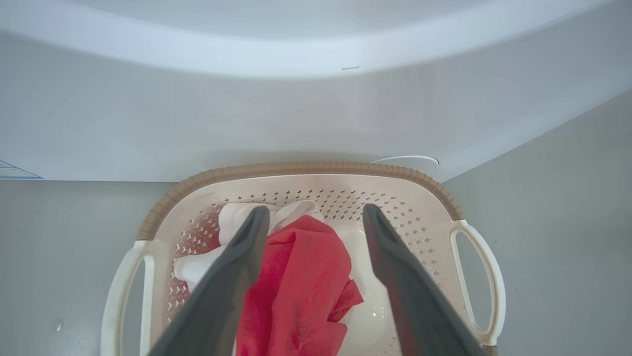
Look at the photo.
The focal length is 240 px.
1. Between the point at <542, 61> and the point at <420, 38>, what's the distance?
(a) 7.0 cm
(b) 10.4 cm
b
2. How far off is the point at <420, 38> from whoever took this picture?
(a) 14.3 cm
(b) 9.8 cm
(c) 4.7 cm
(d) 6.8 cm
a
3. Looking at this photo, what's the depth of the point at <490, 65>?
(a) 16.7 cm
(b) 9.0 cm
a
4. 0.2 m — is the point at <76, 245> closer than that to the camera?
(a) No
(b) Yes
a
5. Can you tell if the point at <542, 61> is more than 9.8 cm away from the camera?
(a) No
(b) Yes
b
